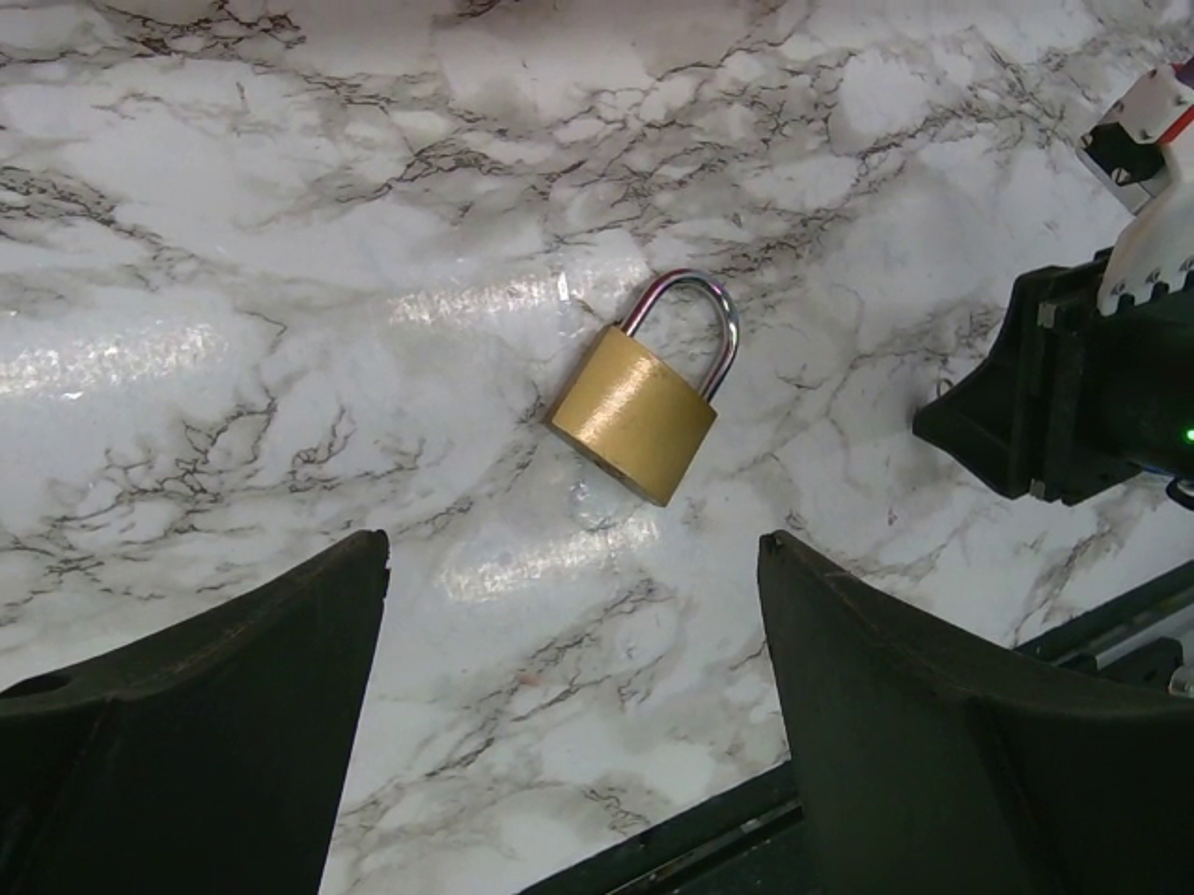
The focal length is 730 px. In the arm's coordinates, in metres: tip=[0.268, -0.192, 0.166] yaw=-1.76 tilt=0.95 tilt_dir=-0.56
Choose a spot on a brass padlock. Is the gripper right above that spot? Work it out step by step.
Brass padlock: pixel (627, 411)
Where the gripper would land: (408, 498)
Error right in the picture ≈ 0.086 m
Error up in the picture ≈ 0.035 m
Picture right, in the arm's axes = (cos(yaw), sin(yaw)) = (cos(-1.76), sin(-1.76)) = (-0.188, -0.982)
Picture up, in the arm's axes = (-sin(yaw), cos(yaw)) = (0.982, -0.188)
Move = error right * picture right + error up * picture up = 0.086 * (-0.188, -0.982) + 0.035 * (0.982, -0.188) = (0.018, -0.091) m
Target = tip + move = (0.268, -0.192) + (0.018, -0.091) = (0.286, -0.283) m
Distance to move = sqrt(0.018^2 + (-0.091)^2) = 0.093 m
Lined up (within 0.02 m)? 0.093 >= 0.02, so no
